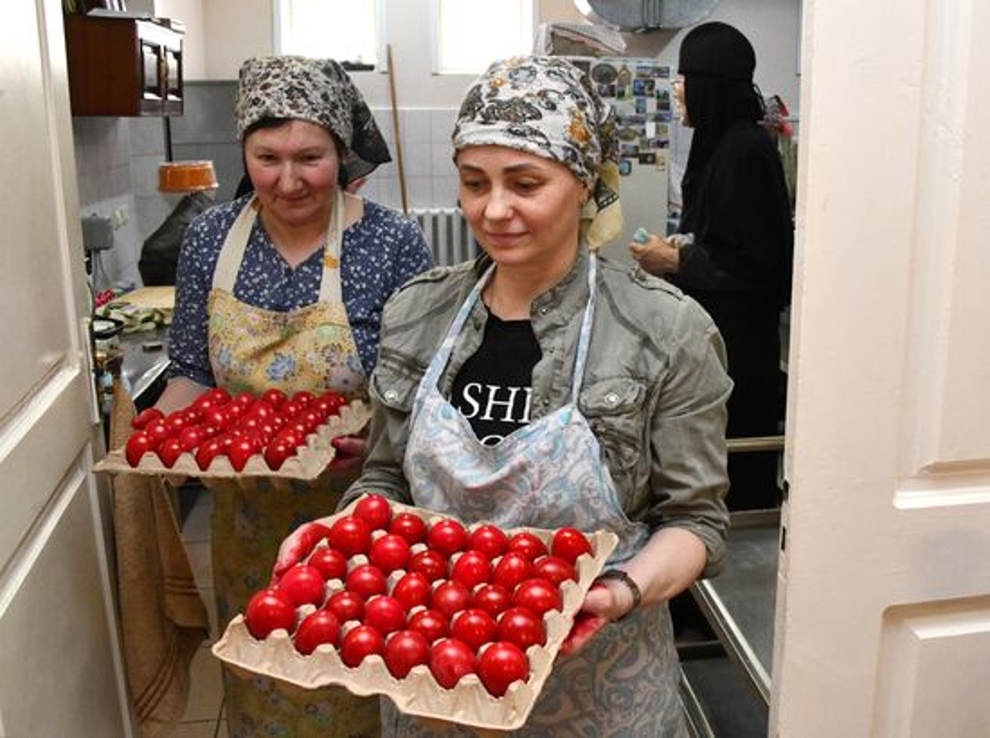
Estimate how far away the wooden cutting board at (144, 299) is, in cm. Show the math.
Endpoints: (113, 301), (174, 300)
Actual size: about 23.1 cm
Apparent size = sqrt((174 - 113)^2 + (301 - 300)^2) = 61 px
Focal length: about 980 px
Depth = focal length * actual size / apparent size = 980 * 23.1 / 61 = 371.1 cm
